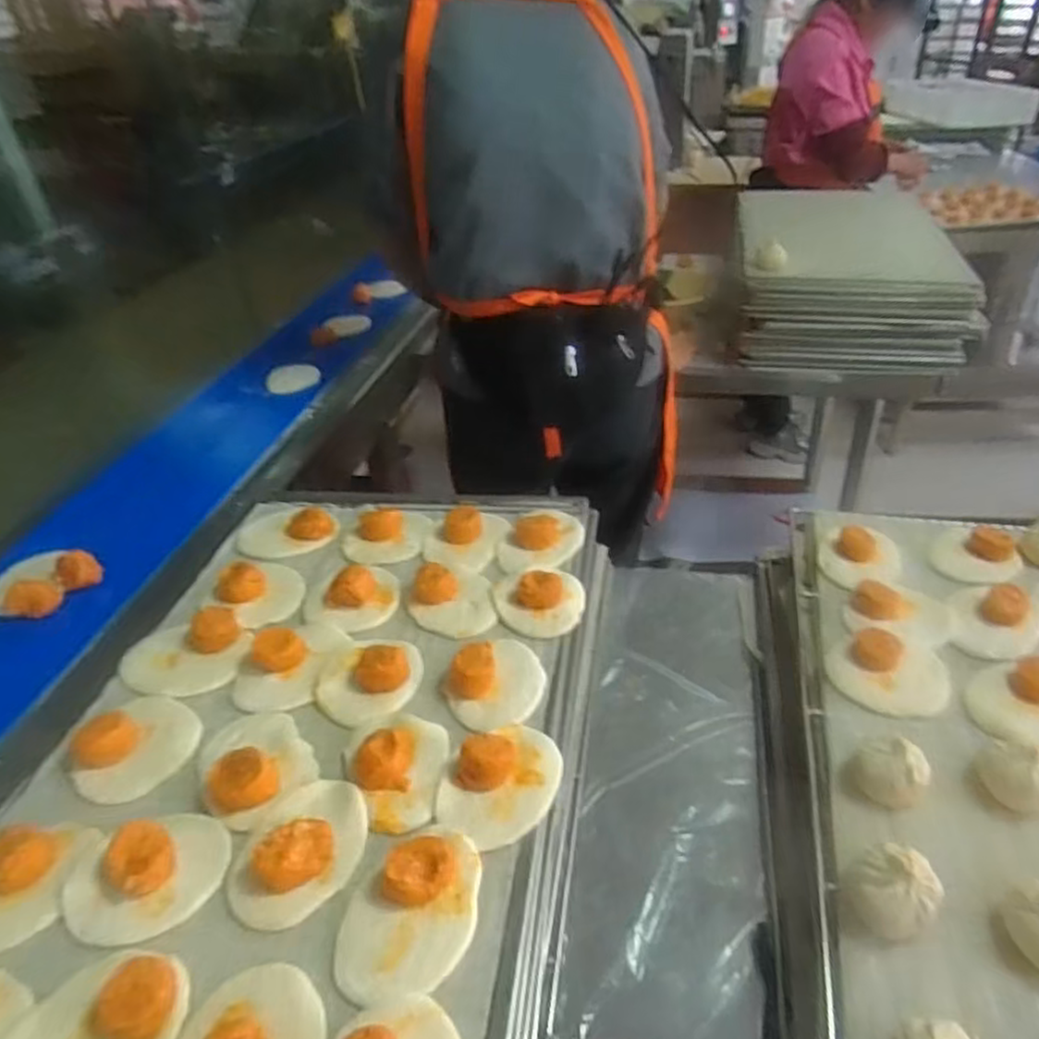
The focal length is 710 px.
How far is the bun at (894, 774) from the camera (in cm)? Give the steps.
Endpoints: (847, 773), (932, 773)
Actual size ≈ 6.4 cm
Size in pixels = 932 − 847 = 85 px
Depth = focal length × actual size / size in pixels = 710 × 6.4 / 85 = 53.5 cm
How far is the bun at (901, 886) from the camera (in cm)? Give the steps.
Endpoints: (894, 842), (894, 943)
Actual size ≈ 6.5 cm
Size in pixels = 943 − 842 = 101 px
Depth = focal length × actual size / size in pixels = 710 × 6.5 / 101 = 45.7 cm
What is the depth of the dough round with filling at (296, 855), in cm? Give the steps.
Endpoints: (236, 920), (362, 795)
Actual size ≈ 12.4 cm
Size in pixels = √((362 − 236)² + (920 − 795)²) = 177 px
Depth = focal length × actual size / size in pixels = 710 × 12.4 / 177 = 49.7 cm
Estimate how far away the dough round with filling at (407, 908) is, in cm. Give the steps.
Endpoints: (474, 845), (348, 1001)
Actual size ≈ 13.0 cm
Size in pixels = √((474 − 348)² + (1001 − 845)²) = 201 px
Depth = focal length × actual size / size in pixels = 710 × 13.0 / 201 = 45.9 cm
